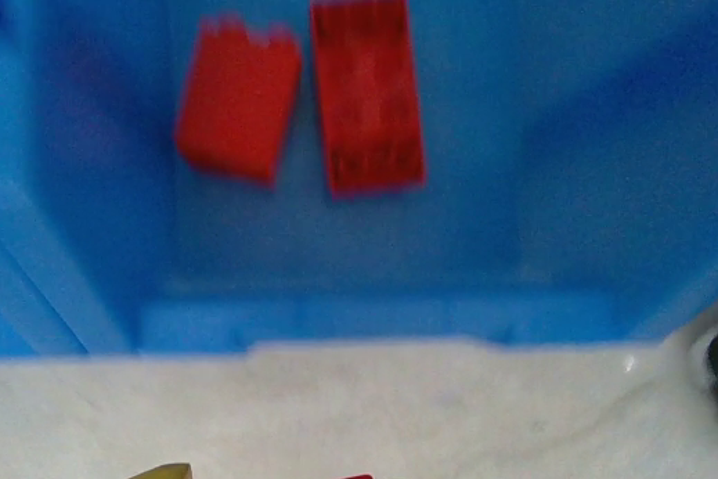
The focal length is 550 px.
Shove the smaller red block at (x=242, y=82) away from the red lego at (x=368, y=103): does it go right or left in this picture? -> Left.
Working right-to-left across the frame, which of the red lego at (x=368, y=103) and the smaller red block at (x=242, y=82) gets handled last, the red lego at (x=368, y=103) or the smaller red block at (x=242, y=82)? -> The smaller red block.
